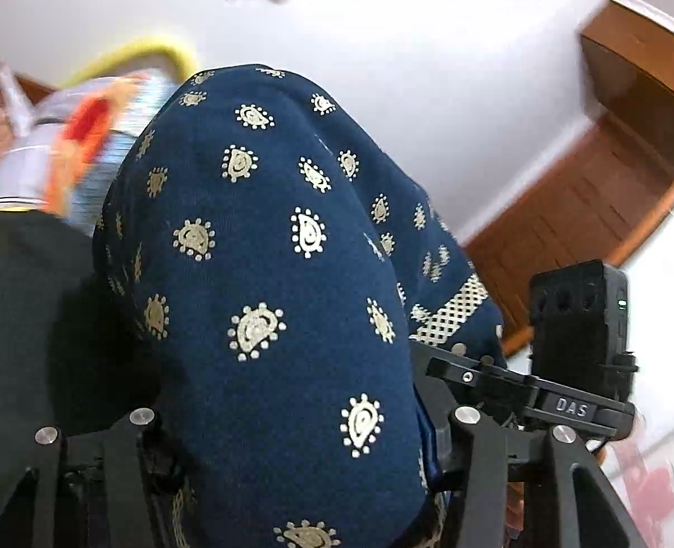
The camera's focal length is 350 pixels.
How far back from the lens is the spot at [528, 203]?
approx. 204 cm
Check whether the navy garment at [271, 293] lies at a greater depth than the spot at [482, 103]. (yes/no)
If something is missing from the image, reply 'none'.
no
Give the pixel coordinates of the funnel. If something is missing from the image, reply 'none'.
none
